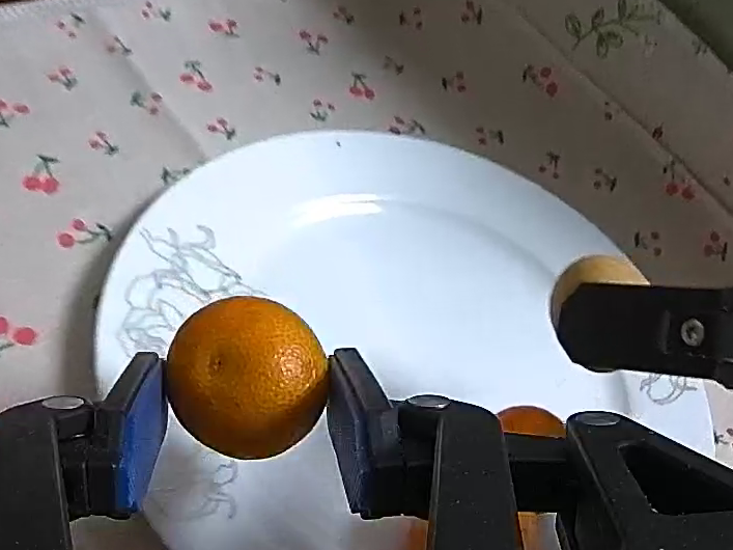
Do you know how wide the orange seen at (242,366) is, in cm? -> about 3.1 cm
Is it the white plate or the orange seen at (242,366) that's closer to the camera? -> the orange
